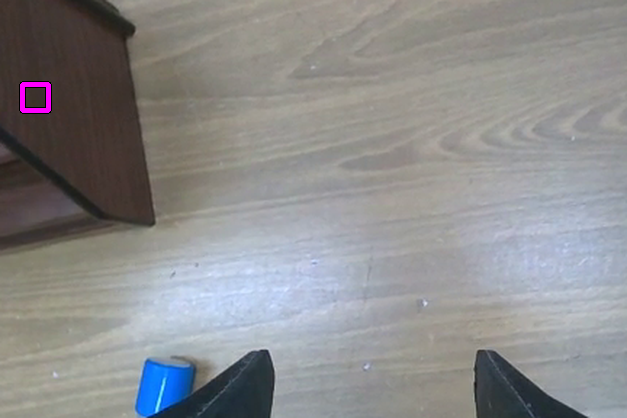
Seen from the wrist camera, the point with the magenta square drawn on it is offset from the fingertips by 16.4 centimeters left.
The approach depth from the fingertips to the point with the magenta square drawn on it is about 16.3 centimeters.
